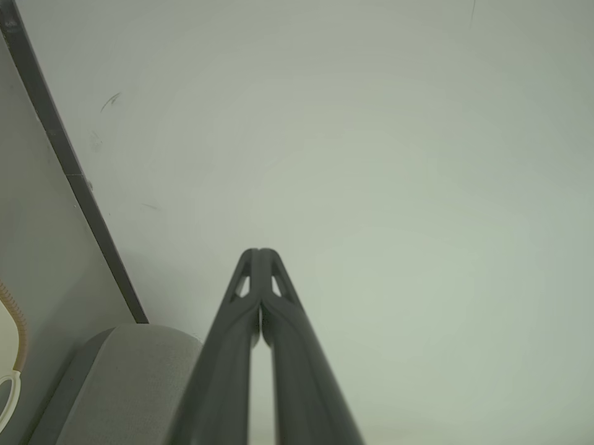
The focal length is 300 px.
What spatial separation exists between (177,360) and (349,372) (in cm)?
76.9

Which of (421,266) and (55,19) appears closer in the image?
(55,19)

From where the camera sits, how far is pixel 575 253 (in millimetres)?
890

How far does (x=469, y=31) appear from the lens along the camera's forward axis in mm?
579

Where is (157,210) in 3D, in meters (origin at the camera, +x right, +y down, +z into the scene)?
(-0.366, -0.030, 0.761)

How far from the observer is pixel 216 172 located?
2.345 feet

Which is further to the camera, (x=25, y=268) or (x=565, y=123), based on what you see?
(x=565, y=123)

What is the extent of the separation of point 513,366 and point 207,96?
138.6 cm

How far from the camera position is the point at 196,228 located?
802 mm

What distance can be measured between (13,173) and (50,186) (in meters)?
0.10

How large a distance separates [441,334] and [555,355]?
1.510 feet

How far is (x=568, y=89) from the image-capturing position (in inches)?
25.48

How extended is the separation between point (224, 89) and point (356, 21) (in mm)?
285

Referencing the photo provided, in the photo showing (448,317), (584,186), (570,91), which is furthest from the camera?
(448,317)

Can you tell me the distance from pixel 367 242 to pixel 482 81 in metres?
0.44

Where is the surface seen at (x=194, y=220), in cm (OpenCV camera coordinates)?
(-27.3, -0.3, 78.6)

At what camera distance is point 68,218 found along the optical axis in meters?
0.71

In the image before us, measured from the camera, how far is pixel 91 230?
796 millimetres

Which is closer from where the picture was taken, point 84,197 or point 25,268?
point 25,268

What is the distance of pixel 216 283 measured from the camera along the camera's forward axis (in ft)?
3.01

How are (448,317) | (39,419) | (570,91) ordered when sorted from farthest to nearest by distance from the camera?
(448,317) > (570,91) > (39,419)

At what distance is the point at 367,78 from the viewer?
24.46 inches

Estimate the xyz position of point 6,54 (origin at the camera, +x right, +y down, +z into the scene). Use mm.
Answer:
(-573, -335, 509)
